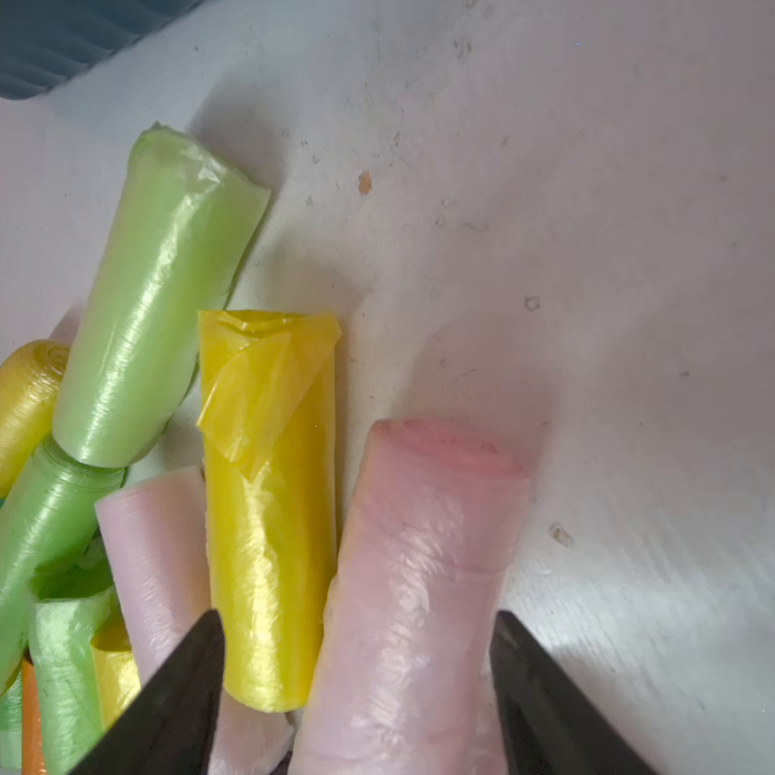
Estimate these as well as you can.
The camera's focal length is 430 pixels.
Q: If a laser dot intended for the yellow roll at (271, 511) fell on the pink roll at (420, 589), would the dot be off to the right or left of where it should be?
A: right
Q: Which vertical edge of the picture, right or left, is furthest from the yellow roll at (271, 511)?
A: right
